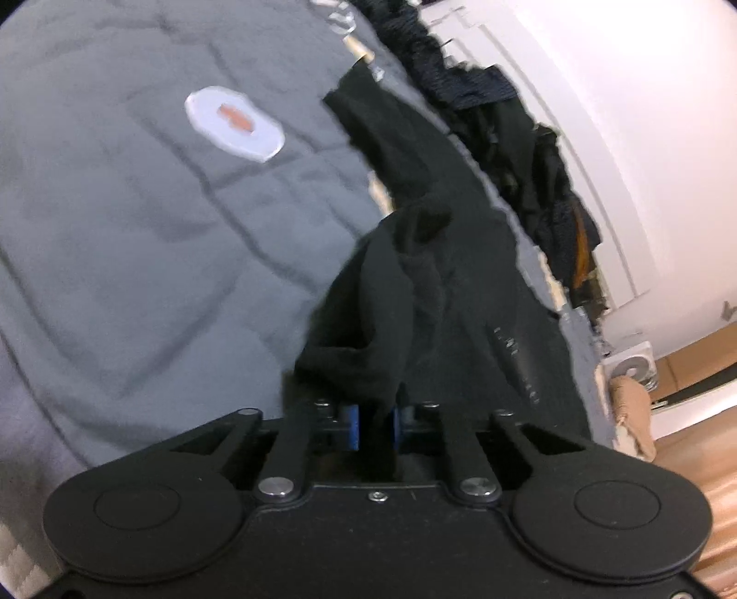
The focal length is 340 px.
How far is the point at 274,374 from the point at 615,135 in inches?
75.69

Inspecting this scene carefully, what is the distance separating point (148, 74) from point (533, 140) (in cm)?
77.3

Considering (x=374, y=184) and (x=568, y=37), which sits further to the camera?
(x=568, y=37)

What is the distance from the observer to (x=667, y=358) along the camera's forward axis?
1.597 metres

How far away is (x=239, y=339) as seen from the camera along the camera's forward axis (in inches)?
5.29

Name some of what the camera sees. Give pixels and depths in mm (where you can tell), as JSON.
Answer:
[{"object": "grey bedcover", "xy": [138, 221], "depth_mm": 112}, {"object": "black garment", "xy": [442, 286]}]

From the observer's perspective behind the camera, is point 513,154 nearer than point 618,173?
Yes

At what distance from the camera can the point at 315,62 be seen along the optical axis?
11.48 inches

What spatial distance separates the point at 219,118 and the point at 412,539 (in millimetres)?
214

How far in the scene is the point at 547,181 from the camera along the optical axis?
28.79 inches

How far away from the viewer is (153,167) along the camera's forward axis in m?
0.123

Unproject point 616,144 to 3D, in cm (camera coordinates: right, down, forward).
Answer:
(122.7, -81.7, 130.7)

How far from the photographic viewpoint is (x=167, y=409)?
0.326 feet

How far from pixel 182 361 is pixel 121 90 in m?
0.148

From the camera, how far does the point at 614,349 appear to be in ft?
5.804

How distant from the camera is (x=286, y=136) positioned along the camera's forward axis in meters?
0.208

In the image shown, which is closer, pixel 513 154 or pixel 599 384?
pixel 513 154

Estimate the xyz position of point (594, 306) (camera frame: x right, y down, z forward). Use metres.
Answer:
(0.946, 0.011, 1.288)
